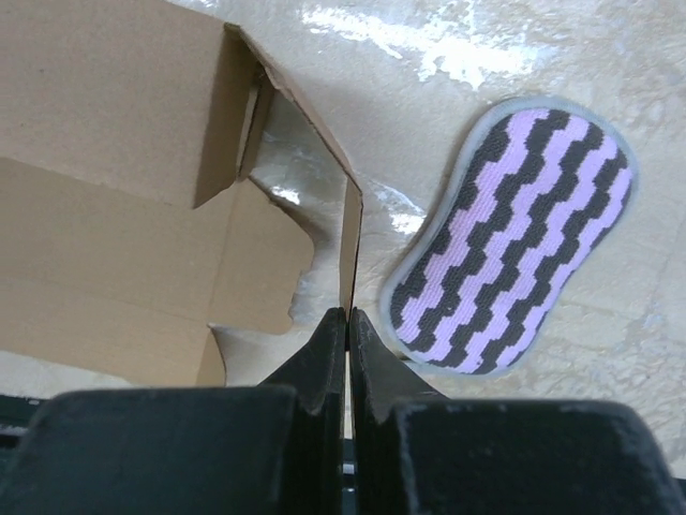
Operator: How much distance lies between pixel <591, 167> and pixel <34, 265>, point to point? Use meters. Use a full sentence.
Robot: The actual distance between pixel <591, 167> and pixel <34, 265> is close to 0.281 meters.
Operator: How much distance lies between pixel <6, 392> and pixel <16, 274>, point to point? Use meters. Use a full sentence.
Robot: The actual distance between pixel <6, 392> and pixel <16, 274> is close to 0.083 meters.
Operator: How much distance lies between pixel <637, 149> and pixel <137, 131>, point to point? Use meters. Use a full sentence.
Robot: The actual distance between pixel <637, 149> and pixel <137, 131> is close to 0.220 meters.
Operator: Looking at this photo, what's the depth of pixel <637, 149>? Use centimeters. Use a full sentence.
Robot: The distance from the camera to pixel <637, 149> is 20.6 centimeters.
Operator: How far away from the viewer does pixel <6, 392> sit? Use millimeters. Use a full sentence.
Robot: Relative to the camera, pixel <6, 392> sits at a depth of 251 millimeters.
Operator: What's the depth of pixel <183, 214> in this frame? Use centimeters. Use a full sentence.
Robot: From where the picture was taken, pixel <183, 214> is about 21.2 centimeters away.
